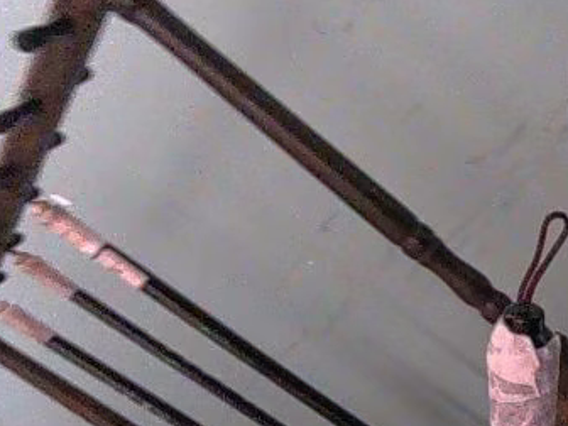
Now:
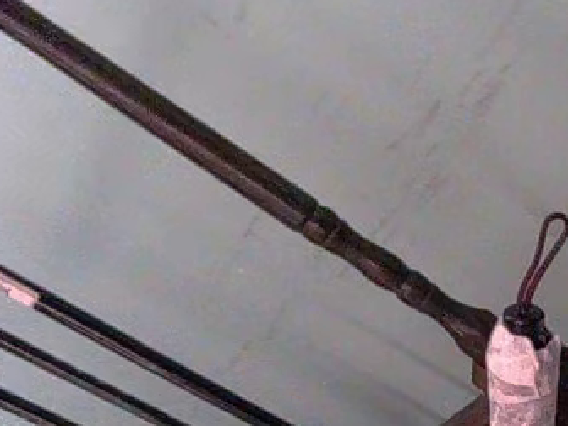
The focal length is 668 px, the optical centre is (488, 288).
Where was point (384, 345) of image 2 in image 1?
[439, 347]
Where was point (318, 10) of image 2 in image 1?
[422, 29]
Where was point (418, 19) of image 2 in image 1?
[516, 45]
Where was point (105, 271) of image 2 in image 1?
[185, 250]
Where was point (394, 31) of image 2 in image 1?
[492, 54]
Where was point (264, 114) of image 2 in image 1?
[357, 119]
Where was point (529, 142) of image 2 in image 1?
out of view
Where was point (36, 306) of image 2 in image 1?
[143, 286]
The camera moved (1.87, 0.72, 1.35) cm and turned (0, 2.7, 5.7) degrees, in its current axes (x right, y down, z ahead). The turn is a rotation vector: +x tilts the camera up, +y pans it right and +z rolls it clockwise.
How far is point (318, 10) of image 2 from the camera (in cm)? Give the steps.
In image 1: (422, 29)
Lens distortion: small
Without the rotation = (422, 29) rotated by (0, -2.7, -5.7) degrees = (364, 37)
Shift in x = 364 - 318 = 46 px
Pixels from centre = 364 - 488 = -124 px
Depth = (focal length · move right - pixels from centre · move ahead) / shift = (668 · 1.87 - (-124) · 1.35) / 46 = (1249.16 - (-167.4)) / 46 = 1416.56 / 46 = 30.8 cm
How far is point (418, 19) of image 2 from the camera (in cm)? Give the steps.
In image 1: (516, 45)
Lens distortion: small
Without the rotation = (516, 45) rotated by (0, -2.7, -5.7) degrees = (460, 45)
Shift in x = 460 - 418 = 42 px
Pixels from centre = 460 - 488 = -28 px
Depth = (focal length · move right - pixels from centre · move ahead) / shift = (668 · 1.87 - (-28) · 1.35) / 42 = (1249.16 - (-37.8)) / 42 = 1286.96 / 42 = 30.6 cm
